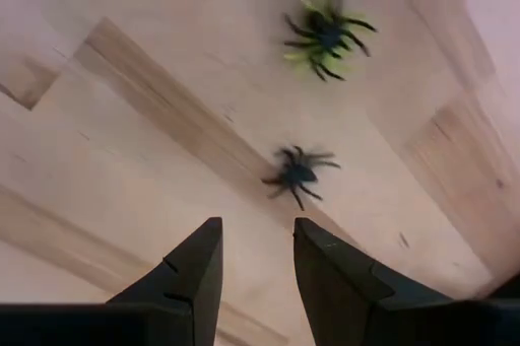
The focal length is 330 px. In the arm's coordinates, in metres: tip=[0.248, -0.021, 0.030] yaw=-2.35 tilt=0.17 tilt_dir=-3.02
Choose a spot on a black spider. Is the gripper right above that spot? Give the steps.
Black spider: at (300, 174)
Going straight down, the gripper lands at: (245, 179)
Error right in the picture: about 0.025 m
Error up in the picture: about 0.001 m
Picture right, in the arm's axes = (cos(yaw), sin(yaw)) = (cos(-2.35), sin(-2.35)) = (-0.703, -0.711)
Picture up, in the arm's axes = (-sin(yaw), cos(yaw)) = (0.711, -0.703)
Move = error right * picture right + error up * picture up = 0.025 * (-0.703, -0.711) + 0.001 * (0.711, -0.703) = (-0.017, -0.018) m
Goal = tip + move = (0.248, -0.021) + (-0.017, -0.018) = (0.231, -0.039) m
Distance to move = sqrt((-0.017)^2 + (-0.018)^2) = 0.025 m
Lined up (within 0.02 m)? 0.025 >= 0.02, so no
